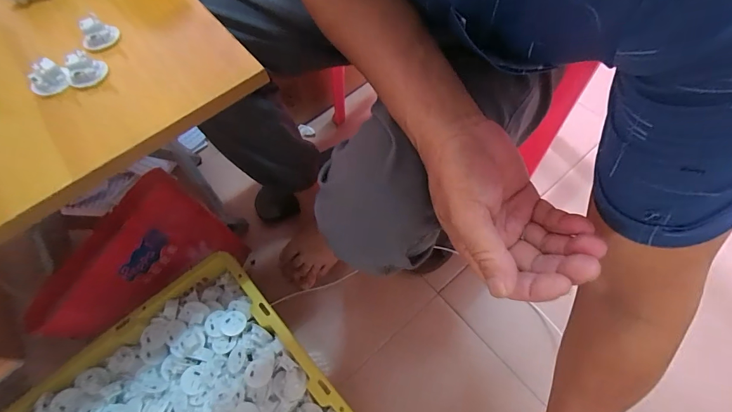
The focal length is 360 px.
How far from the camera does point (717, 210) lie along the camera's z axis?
20.4 cm

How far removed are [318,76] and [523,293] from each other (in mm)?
736

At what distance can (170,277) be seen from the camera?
21.49 inches

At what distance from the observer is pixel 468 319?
689 millimetres

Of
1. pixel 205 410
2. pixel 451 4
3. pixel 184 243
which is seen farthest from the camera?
pixel 184 243

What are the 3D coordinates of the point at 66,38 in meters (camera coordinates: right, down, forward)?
(-0.293, -0.165, 0.352)

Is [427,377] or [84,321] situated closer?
[84,321]

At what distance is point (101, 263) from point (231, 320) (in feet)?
0.625

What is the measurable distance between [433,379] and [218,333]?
0.398 m

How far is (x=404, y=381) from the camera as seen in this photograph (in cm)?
65.6

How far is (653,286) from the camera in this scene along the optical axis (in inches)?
9.98

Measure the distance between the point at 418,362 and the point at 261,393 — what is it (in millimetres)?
332

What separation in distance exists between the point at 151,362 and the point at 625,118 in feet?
1.862

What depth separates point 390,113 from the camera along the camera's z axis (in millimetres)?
291

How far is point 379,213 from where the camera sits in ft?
0.911

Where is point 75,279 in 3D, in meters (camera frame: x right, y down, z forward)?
(-0.388, 0.098, 0.478)

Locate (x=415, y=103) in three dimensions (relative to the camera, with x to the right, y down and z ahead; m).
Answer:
(0.037, -0.077, 0.267)

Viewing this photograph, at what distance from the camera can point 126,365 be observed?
47.1 cm

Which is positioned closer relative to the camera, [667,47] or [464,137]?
[667,47]

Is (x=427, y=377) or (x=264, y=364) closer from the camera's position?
(x=264, y=364)

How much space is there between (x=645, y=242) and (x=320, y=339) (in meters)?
0.553

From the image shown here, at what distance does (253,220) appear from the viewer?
2.552 ft

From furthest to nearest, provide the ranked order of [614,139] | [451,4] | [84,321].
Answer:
[84,321]
[451,4]
[614,139]
